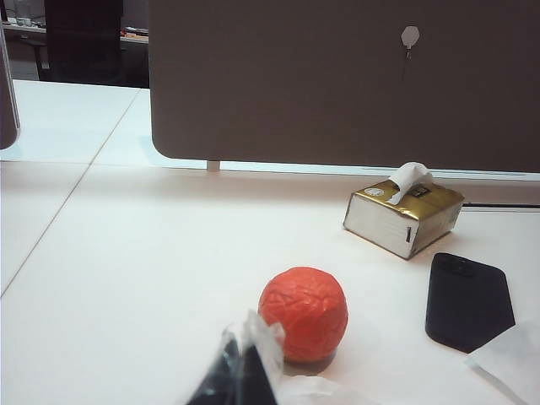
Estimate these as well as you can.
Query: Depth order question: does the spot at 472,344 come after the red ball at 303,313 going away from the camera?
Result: yep
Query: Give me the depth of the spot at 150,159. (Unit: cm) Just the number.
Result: 69.9
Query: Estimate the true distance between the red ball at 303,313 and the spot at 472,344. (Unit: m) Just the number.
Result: 0.172
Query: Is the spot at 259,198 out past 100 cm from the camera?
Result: nope
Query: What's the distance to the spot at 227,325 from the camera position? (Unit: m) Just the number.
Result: 0.341
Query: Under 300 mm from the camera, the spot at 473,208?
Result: nope
